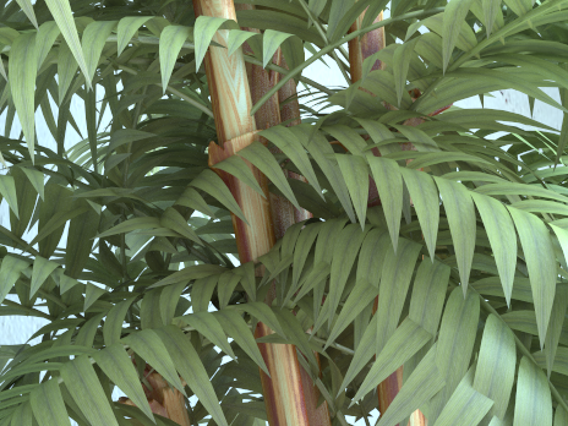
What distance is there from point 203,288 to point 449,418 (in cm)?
20

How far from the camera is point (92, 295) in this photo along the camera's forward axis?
2.01ft

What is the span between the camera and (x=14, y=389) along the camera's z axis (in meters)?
0.56

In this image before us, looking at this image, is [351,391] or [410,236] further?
[351,391]

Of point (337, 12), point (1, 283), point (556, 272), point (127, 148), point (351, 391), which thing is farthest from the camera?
point (351, 391)

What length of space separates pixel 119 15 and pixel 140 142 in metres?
0.11

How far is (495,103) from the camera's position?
1.91 metres

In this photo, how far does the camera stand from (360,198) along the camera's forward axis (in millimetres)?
529

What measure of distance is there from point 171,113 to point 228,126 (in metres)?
0.20

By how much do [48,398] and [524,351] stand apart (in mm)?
214

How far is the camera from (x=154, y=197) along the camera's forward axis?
81 centimetres

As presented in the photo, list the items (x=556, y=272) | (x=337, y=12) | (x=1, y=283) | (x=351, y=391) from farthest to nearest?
(x=351, y=391) > (x=337, y=12) > (x=1, y=283) > (x=556, y=272)

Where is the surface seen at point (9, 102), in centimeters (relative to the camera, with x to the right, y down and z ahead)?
(-13, -5, 52)

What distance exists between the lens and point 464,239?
0.50 m

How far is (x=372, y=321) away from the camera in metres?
0.51

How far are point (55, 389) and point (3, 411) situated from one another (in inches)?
2.0

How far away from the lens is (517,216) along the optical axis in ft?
1.66

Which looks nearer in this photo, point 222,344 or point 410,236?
point 222,344

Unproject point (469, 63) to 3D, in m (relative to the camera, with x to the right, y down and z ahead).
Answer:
(0.11, -0.09, 0.62)

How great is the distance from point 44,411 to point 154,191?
0.30 metres

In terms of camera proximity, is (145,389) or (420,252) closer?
(420,252)

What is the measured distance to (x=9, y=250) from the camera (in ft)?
5.49

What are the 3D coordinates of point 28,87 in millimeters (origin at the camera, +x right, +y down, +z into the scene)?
(-124, -61, 518)
